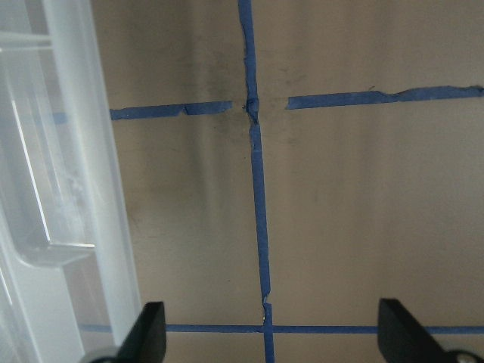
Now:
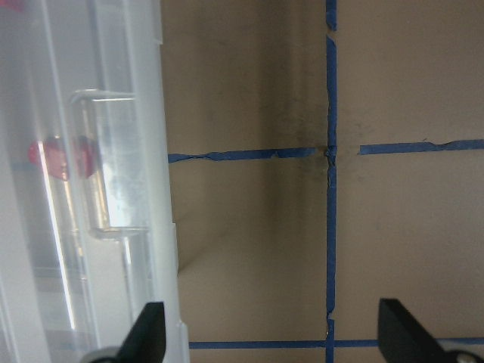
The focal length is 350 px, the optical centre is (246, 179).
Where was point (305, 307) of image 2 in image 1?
[237, 290]
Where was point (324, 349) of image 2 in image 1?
[261, 334]
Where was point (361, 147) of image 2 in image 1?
[289, 99]
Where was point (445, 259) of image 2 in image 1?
[401, 238]
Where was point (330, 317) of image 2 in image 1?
[265, 301]
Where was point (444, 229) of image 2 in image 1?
[398, 202]
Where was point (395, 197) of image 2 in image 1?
[335, 163]
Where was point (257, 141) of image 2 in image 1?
[159, 94]
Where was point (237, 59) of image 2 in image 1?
out of view
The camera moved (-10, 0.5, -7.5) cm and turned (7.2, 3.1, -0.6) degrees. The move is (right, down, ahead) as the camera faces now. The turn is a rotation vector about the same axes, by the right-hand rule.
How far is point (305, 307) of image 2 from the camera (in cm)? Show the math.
In image 1: (237, 290)
Lens distortion: small
Without the rotation = (237, 290) rotated by (-7.2, -3.1, 0.6) degrees = (216, 341)
Disparity in x = 216 − 305 = -89 px
Pixels from centre = 216 − 246 = -30 px
Depth = (focal length × move right − pixels from centre × move ahead) / disparity = (350 × (-10) − (-30) × (-7.5)) / (-89) = (-3500 − 225) / (-89) = -3725 / (-89) = 41.9 cm
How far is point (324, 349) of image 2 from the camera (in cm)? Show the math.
In image 1: (261, 334)
Lens distortion: small
Without the rotation = (261, 334) rotated by (-7.2, -3.1, 0.6) degrees = (240, 390)
Disparity in x = 240 − 324 = -84 px
Pixels from centre = 240 − 246 = -6 px
Depth = (focal length × move right − pixels from centre × move ahead) / disparity = (350 × (-10) − (-6) × (-7.5)) / (-84) = (-3500 − 45) / (-84) = -3545 / (-84) = 42.2 cm
